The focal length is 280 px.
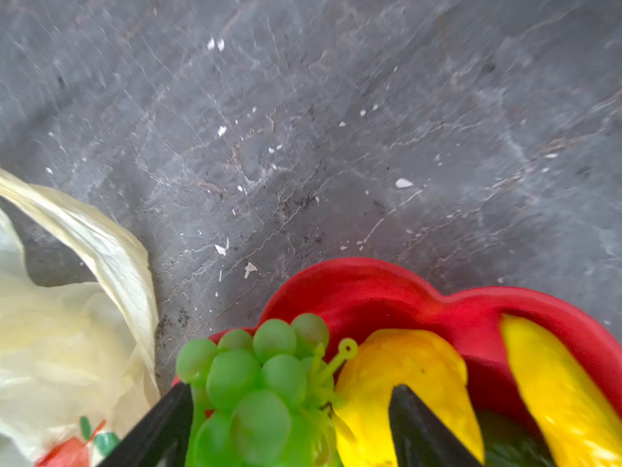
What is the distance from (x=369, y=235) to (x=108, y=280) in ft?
0.555

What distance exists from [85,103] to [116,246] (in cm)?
11.6

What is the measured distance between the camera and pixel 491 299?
0.411 feet

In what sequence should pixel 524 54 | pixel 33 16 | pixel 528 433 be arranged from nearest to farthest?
1. pixel 528 433
2. pixel 524 54
3. pixel 33 16

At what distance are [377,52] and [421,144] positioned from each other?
5.8 cm

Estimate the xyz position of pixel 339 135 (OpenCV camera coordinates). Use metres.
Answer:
(0.017, -0.057, 0.177)

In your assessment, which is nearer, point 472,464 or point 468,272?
point 472,464

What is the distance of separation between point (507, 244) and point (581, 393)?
7.5 cm

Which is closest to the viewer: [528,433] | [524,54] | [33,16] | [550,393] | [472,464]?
[472,464]

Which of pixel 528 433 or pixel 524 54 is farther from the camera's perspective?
pixel 524 54

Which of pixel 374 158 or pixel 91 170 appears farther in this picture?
pixel 91 170

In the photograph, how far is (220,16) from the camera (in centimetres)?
18.4

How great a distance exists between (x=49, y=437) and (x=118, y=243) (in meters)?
0.100

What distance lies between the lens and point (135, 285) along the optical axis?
18.1 centimetres

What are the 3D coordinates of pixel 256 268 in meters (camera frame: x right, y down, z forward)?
(-0.038, 0.023, 0.192)

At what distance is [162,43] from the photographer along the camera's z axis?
19.2cm

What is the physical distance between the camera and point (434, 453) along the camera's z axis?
69 mm

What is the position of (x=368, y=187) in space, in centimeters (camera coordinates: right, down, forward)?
(3.5, -2.6, 17.7)

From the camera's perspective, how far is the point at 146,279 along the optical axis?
0.190 meters

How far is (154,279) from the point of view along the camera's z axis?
20.5 cm

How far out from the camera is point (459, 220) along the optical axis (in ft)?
0.558

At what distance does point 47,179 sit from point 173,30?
0.496ft

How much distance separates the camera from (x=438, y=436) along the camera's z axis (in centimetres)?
7.1
